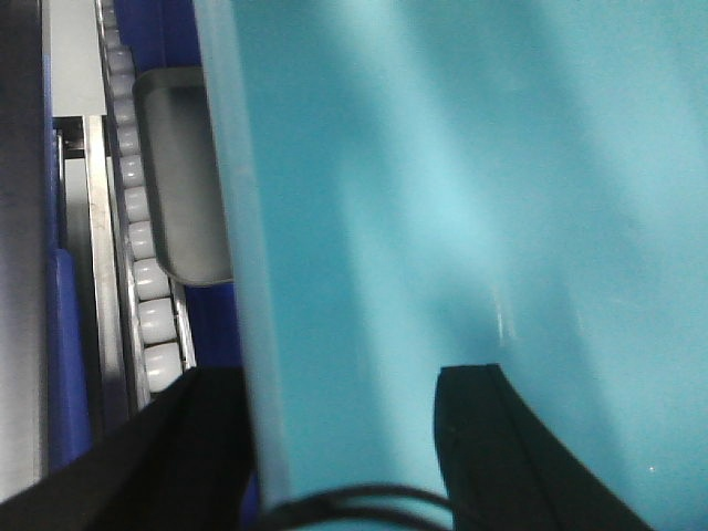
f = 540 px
Taking depth into account, what's the distance between the spot at (148, 346) and the spot at (249, 198)? -> about 36.2 centimeters
In this picture, how far from the camera is the spot at (362, 154)? -> about 21.2 centimeters
Going by depth from the camera, is the spot at (668, 320) the nearer one relative to the spot at (51, 405)? Return a boolean. -> true
For this image, determine the depth of the spot at (482, 19). -> about 21.3 centimeters
